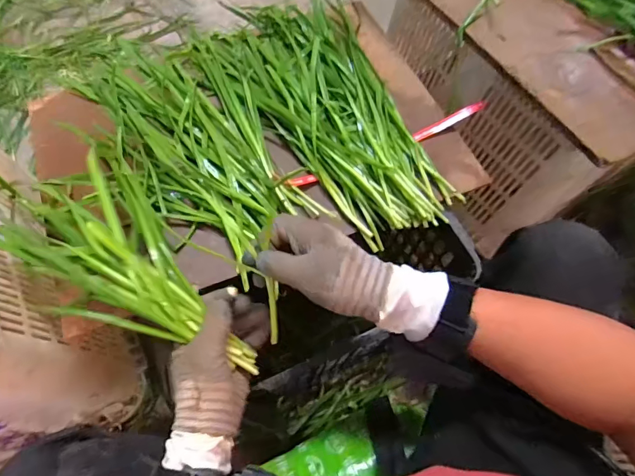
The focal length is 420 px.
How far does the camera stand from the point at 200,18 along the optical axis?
1.078m

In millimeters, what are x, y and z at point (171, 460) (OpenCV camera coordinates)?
(-124, 187, 346)

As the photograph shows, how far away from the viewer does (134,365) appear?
0.678m

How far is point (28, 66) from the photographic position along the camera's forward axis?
962 mm

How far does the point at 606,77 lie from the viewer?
0.527 m

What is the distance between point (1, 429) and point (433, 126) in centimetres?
67.3

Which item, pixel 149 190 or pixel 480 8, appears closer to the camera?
pixel 149 190

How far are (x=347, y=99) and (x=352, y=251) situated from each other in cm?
28.0

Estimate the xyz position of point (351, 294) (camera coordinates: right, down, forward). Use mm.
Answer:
(26, 46, 348)

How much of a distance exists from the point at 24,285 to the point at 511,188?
705mm

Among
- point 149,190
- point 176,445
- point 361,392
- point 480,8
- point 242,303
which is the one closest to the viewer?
point 176,445

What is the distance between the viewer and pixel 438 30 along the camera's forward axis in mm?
676

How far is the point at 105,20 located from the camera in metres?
1.071

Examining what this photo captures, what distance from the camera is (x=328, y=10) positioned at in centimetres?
68.6

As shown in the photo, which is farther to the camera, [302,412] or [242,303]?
[302,412]

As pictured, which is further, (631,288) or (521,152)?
(631,288)

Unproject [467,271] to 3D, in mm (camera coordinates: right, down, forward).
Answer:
(178, 40, 538)

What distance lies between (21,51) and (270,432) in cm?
109.3

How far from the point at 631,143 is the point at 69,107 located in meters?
0.710

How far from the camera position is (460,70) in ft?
2.197

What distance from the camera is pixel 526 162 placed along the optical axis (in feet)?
2.163

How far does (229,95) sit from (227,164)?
0.128 meters

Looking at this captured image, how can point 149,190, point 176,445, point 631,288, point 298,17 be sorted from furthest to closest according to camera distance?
point 631,288
point 298,17
point 149,190
point 176,445
